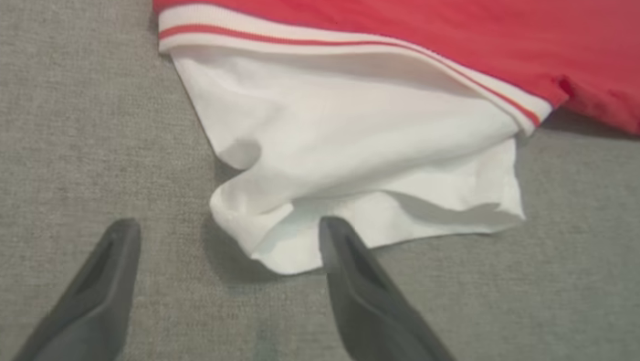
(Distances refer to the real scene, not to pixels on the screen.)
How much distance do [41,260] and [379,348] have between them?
0.094 metres

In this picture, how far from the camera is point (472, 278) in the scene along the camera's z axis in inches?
6.58

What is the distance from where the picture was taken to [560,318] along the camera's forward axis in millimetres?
175

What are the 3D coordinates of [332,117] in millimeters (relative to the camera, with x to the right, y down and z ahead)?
(4, -21, 158)

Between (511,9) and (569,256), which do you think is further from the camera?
(511,9)

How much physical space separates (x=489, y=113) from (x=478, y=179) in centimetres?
2.5

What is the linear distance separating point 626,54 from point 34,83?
31.5cm

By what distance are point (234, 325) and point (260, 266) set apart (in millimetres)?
20

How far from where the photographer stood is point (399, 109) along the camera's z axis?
16.9cm

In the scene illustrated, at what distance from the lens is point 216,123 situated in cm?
15.2

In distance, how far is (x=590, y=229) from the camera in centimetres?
20.1

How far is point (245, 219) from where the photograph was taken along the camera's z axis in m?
0.122

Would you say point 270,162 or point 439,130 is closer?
point 270,162

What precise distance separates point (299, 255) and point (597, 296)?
0.121 m

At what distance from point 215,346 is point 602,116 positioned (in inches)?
7.74

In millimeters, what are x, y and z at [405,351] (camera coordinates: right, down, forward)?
(13, 26, 71)

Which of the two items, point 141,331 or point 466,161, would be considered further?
point 466,161

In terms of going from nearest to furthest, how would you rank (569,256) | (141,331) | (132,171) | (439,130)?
(141,331)
(132,171)
(439,130)
(569,256)

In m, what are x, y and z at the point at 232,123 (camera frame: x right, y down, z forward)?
(-0.030, -0.019, 0.151)

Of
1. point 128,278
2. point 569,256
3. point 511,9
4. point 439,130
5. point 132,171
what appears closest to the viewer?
point 128,278

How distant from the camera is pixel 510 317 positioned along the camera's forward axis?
0.167m

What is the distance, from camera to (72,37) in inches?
6.01

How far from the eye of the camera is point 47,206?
11.9cm
